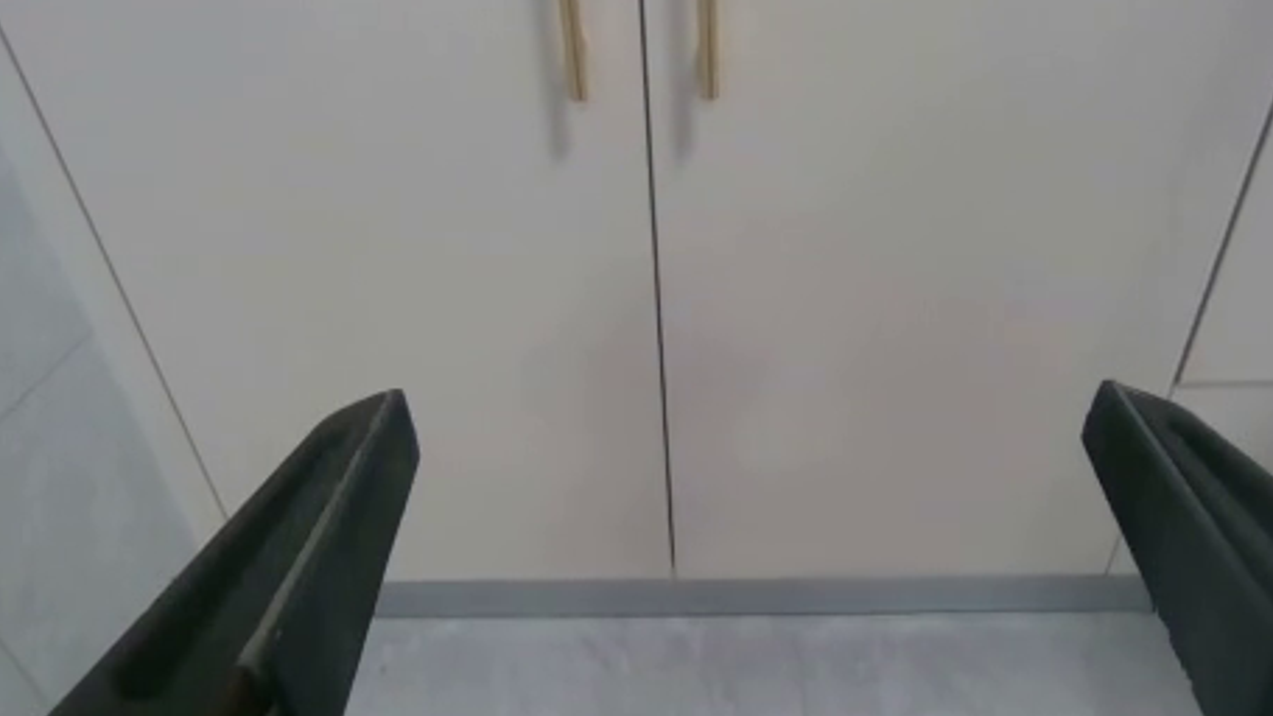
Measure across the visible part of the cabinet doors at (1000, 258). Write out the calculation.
True size ≈ 41.0 cm
Endpoints: (661, 258), (1210, 258)
Apparent size = 1210 - 661 = 549 px
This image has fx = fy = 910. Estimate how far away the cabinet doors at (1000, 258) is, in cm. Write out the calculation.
Depth = focal length · true size / apparent size = 910 · 41.0 / 549 = 68.0 cm
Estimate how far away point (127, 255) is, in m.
0.649
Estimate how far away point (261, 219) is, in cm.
63.7
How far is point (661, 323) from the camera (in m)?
0.700
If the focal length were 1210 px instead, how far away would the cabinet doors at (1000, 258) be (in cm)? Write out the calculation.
Depth = focal length · true size / apparent size = 1210 · 41.0 / 549 = 90.4 cm
